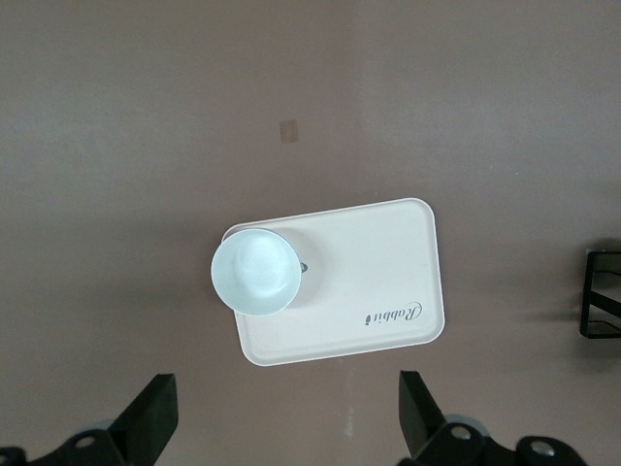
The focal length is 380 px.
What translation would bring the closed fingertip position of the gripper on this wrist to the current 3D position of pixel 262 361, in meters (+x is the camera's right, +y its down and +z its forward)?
(-0.068, 0.128, 0.411)

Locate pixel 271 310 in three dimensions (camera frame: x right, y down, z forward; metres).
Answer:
(-0.057, 0.099, 0.510)

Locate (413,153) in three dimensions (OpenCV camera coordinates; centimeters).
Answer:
(13.9, -11.6, 52.2)

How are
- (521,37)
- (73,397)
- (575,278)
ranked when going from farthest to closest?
(73,397) > (575,278) > (521,37)

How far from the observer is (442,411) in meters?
0.590

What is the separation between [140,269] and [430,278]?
1.404ft

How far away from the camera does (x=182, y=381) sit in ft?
1.919

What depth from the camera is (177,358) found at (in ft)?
1.899

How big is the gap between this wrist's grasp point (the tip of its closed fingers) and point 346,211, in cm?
38.8

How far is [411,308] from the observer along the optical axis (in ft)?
1.832

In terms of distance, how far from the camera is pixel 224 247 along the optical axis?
1.619 ft

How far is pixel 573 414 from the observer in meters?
0.589

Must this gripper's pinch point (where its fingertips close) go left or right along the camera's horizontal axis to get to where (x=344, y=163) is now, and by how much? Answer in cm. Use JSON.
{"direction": "right", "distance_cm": 5.4}

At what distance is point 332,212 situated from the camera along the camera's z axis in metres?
0.535

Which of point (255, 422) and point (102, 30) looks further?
point (255, 422)

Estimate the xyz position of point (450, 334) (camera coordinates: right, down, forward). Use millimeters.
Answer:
(208, 147, 568)

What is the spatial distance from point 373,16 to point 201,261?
0.412 m

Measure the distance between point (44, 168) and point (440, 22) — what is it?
58.2cm

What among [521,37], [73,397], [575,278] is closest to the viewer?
[521,37]

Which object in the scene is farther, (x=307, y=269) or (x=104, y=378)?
(x=104, y=378)

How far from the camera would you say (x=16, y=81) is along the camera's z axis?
510 millimetres

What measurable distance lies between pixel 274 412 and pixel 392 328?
0.230 m

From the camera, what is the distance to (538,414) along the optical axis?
0.589m

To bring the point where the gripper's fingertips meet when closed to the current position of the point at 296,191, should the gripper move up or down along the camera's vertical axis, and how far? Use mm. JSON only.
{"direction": "up", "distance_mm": 127}

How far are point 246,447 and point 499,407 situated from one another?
40.7 cm

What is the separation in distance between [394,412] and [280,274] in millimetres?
289

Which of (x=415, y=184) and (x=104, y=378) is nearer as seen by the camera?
(x=415, y=184)
